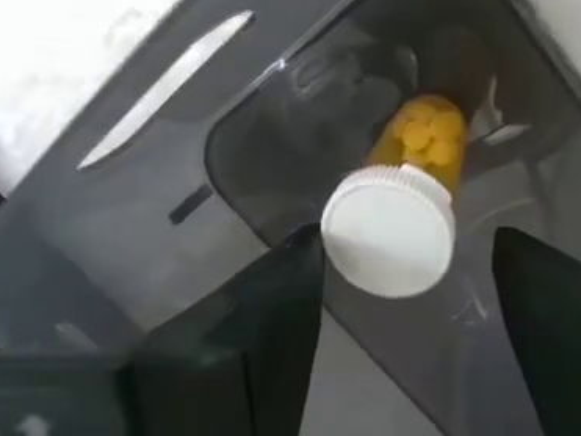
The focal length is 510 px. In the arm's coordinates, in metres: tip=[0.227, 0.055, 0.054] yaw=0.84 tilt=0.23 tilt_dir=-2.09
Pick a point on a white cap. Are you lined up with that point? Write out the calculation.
White cap: at (392, 232)
Spot straight below the gripper: (411, 247)
Offset right in the image ~ -0.003 m
Offset up in the image ~ 0.007 m
Image right, in the arm's axes = (cos(yaw), sin(yaw)) = (cos(0.84), sin(0.84)) = (0.667, 0.745)
Image up, in the arm's axes = (-sin(yaw), cos(yaw)) = (-0.745, 0.667)
Move = offset right * image right + offset up * image up = -0.003 * (0.667, 0.745) + 0.007 * (-0.745, 0.667) = (-0.007, 0.002) m
Goal = tip + move = (0.227, 0.055) + (-0.007, 0.002) = (0.220, 0.057) m
Length of the move = sqrt((-0.007)**2 + 0.002**2) = 0.007 m
Lined up (within 0.02 m)? 0.007 < 0.02, so yes
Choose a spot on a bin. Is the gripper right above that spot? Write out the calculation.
Bin: at (252, 60)
Spot straight below the gripper: (411, 247)
Offset right in the image ~ -0.062 m
Offset up in the image ~ 0.025 m
Image right, in the arm's axes = (cos(yaw), sin(yaw)) = (cos(0.84), sin(0.84)) = (0.667, 0.745)
Image up, in the arm's axes = (-sin(yaw), cos(yaw)) = (-0.745, 0.667)
Move = offset right * image right + offset up * image up = -0.062 * (0.667, 0.745) + 0.025 * (-0.745, 0.667) = (-0.060, -0.030) m
Goal = tip + move = (0.227, 0.055) + (-0.060, -0.030) = (0.167, 0.025) m
Length of the move = sqrt((-0.060)**2 + (-0.030)**2) = 0.067 m
Lined up (within 0.02 m)? 0.067 >= 0.02, so no
